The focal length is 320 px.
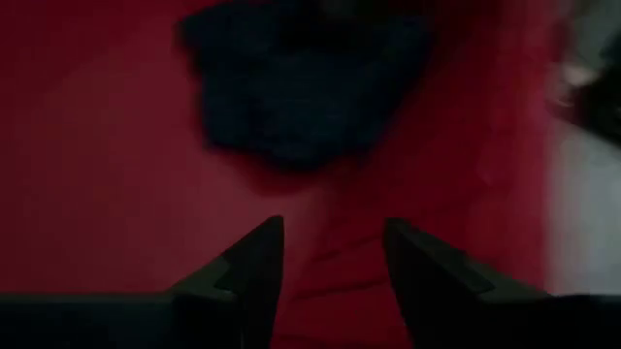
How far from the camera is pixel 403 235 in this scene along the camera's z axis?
3.52 inches

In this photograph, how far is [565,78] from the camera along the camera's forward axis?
496mm

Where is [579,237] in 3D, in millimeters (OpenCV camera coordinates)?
(326, 74, 380)

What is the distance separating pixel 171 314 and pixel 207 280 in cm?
2.9

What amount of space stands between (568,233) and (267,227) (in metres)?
0.44

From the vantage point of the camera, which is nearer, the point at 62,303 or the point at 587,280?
the point at 62,303

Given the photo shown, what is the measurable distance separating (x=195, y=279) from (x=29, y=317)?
30 mm

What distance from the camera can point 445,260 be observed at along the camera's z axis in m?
0.07

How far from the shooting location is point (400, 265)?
9.2 centimetres

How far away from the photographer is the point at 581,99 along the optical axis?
0.48 meters

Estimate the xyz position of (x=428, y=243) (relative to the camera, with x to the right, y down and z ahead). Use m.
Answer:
(0.030, 0.017, 0.083)

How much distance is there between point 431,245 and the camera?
81 mm

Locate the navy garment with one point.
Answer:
(302, 87)

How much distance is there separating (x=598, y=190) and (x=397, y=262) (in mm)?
497

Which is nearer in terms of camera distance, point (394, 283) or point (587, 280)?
point (394, 283)

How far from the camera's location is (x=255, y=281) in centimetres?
6.7

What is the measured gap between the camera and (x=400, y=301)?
0.305ft

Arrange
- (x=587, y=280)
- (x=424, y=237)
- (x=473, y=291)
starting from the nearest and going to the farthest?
(x=473, y=291), (x=424, y=237), (x=587, y=280)
